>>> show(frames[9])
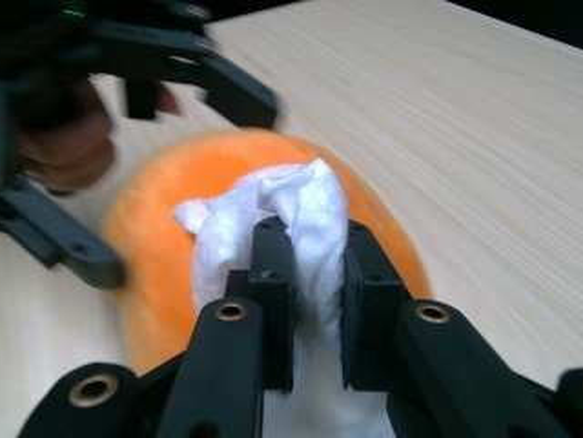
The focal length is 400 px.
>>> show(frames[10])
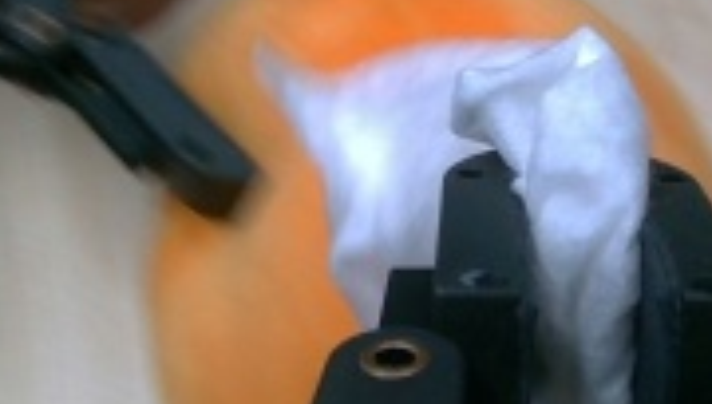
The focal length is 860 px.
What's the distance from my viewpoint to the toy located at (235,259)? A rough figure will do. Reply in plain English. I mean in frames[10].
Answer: About 13 centimetres from the camera.
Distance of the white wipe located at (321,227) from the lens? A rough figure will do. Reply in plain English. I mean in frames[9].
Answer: Somewhere near 9 centimetres.
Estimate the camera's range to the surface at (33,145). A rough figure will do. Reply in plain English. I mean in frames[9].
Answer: Maybe 17 centimetres.
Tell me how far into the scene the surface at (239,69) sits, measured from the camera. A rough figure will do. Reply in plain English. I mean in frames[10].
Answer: The surface at (239,69) sits about 16 centimetres away.
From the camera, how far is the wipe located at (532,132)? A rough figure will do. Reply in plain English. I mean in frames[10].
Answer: The wipe located at (532,132) sits about 9 centimetres away.
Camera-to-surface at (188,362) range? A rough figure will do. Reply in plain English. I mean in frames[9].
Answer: Estimated at 6 centimetres.
